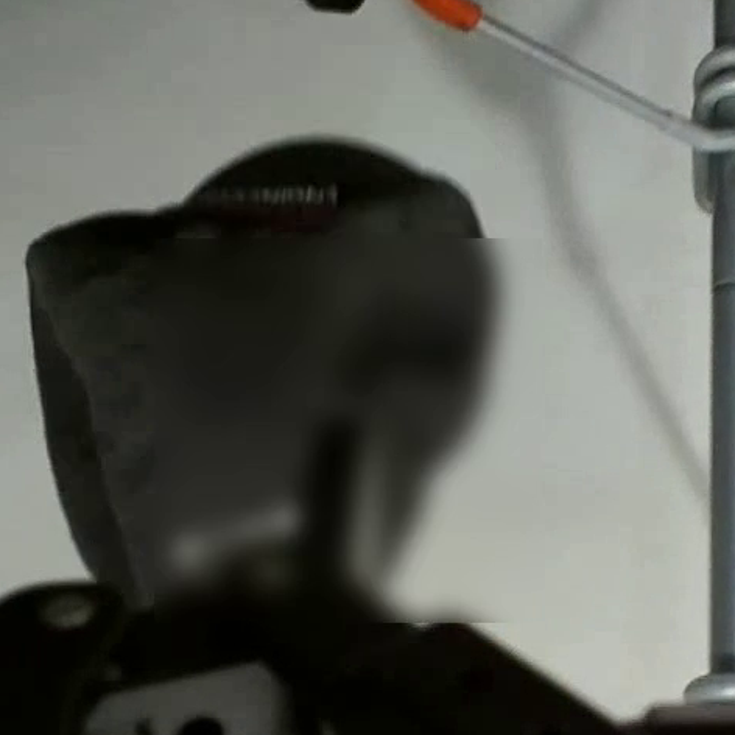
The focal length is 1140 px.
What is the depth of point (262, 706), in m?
0.115
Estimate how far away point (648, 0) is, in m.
0.928
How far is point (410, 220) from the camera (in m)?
0.324
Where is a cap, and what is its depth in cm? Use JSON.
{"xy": [254, 374], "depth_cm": 29.0}
